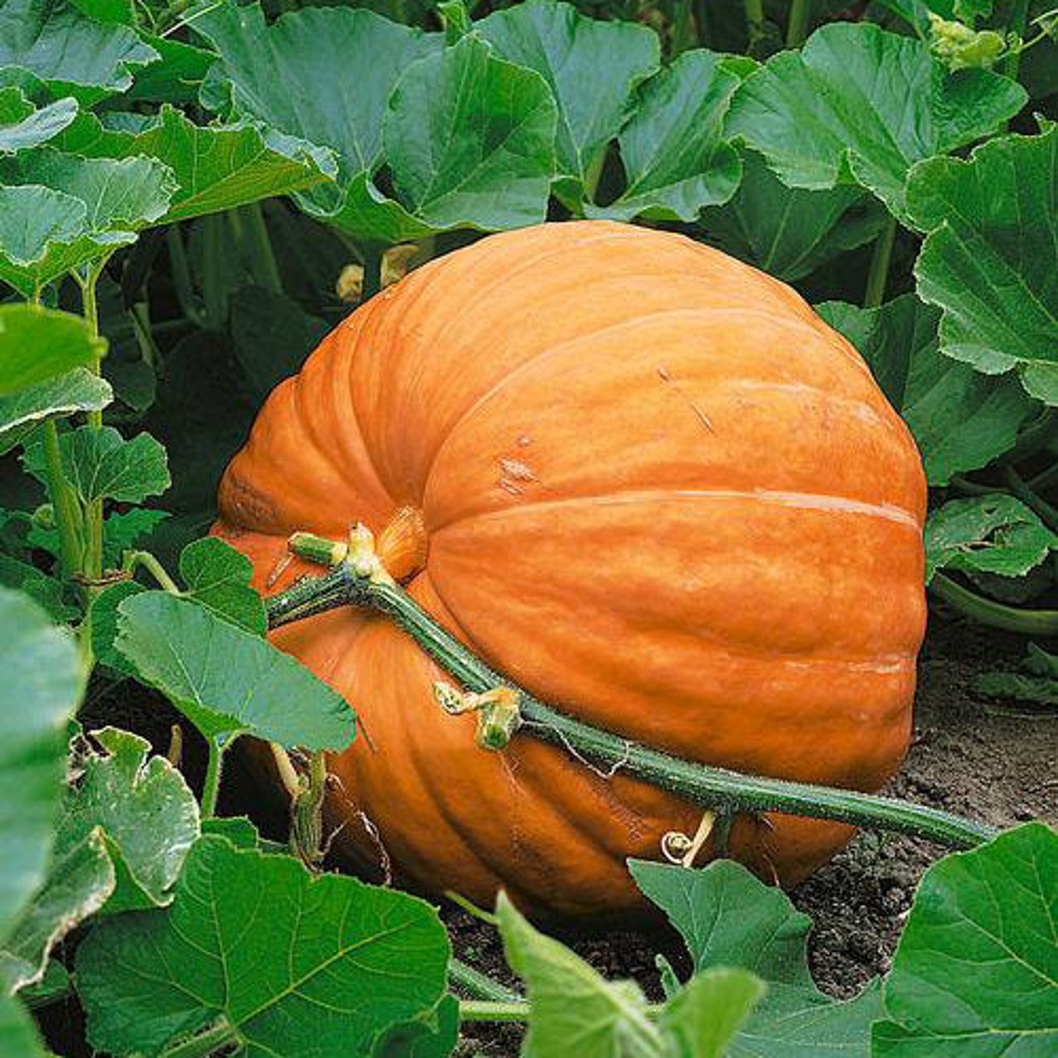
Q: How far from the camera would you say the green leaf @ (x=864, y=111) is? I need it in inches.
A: 104.3 in
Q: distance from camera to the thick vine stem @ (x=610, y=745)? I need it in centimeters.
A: 212.2 cm
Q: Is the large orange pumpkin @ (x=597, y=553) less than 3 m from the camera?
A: yes
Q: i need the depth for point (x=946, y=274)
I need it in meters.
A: 2.454 m
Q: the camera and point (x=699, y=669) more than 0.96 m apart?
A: yes
